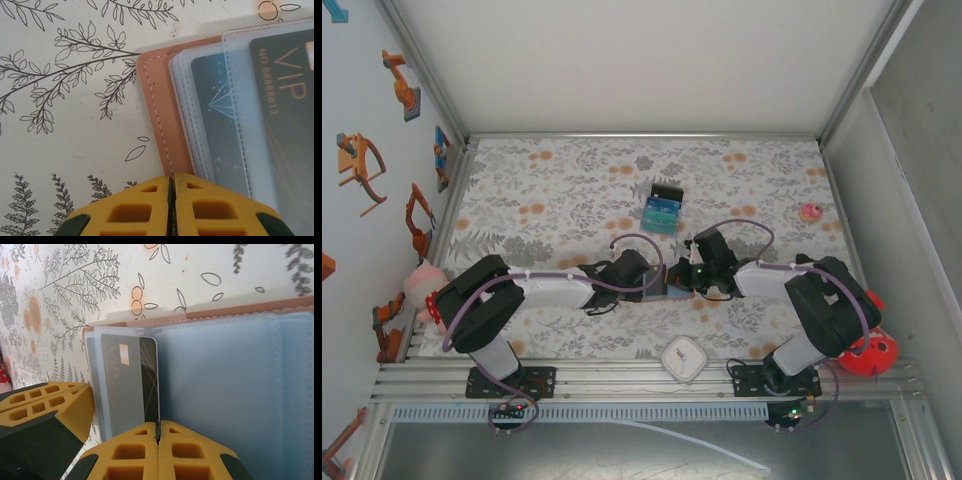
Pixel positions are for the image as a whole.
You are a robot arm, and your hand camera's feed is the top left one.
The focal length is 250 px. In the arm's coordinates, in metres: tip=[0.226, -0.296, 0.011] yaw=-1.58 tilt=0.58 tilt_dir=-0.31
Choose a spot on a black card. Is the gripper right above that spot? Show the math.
Black card: pixel (309, 133)
Going straight down, the gripper lands at: (170, 184)
Offset right in the picture ≈ 0.053 m
Offset up in the picture ≈ 0.018 m
Picture right, in the arm's axes = (cos(yaw), sin(yaw)) = (cos(-1.58), sin(-1.58)) = (-0.009, -1.000)
Picture up, in the arm's axes = (-sin(yaw), cos(yaw)) = (1.000, -0.009)
Move = offset right · picture right + offset up · picture up = 0.053 · (-0.009, -1.000) + 0.018 · (1.000, -0.009) = (0.018, -0.053) m
Target = tip + move = (0.226, -0.296) + (0.018, -0.053) = (0.244, -0.349) m
Length of the move = √(0.018² + (-0.053)²) = 0.056 m
Lined up (within 0.02 m)? 0.056 ≥ 0.02, so no
